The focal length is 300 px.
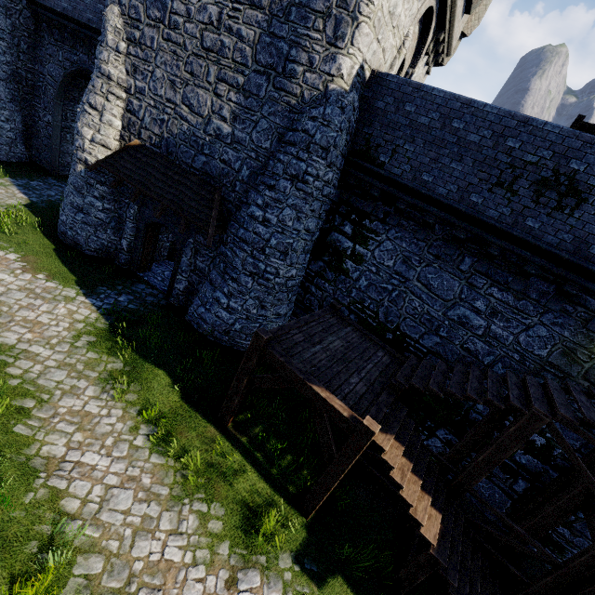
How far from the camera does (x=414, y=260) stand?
9.90 metres

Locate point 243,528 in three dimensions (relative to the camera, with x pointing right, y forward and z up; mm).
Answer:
(-1160, 6344, -4926)

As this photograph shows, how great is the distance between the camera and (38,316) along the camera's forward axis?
9.30m

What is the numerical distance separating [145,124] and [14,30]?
13.3 m

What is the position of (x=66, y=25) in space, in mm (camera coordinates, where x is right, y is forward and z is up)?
(-11843, 15250, 13939)

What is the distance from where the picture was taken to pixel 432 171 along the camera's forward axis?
8766 millimetres

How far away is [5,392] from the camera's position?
6.38 meters

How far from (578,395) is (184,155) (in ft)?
43.7

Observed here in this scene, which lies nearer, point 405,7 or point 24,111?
point 405,7

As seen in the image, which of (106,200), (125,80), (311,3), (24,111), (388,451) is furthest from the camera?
(24,111)

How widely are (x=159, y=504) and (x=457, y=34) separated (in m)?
21.2

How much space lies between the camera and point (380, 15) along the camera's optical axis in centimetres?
792

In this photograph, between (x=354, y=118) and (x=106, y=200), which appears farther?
(x=106, y=200)

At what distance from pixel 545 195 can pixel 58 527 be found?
12.5 m

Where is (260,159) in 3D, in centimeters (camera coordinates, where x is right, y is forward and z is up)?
(-120, 976, 453)

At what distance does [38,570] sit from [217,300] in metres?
7.53

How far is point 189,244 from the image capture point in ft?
38.3

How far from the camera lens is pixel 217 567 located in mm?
5676

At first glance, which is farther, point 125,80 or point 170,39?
point 125,80

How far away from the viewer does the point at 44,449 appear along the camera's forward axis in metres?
6.18

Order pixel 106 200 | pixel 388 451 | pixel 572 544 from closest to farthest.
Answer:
1. pixel 388 451
2. pixel 572 544
3. pixel 106 200

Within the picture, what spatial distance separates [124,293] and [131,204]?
12.5ft

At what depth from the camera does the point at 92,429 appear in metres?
6.99
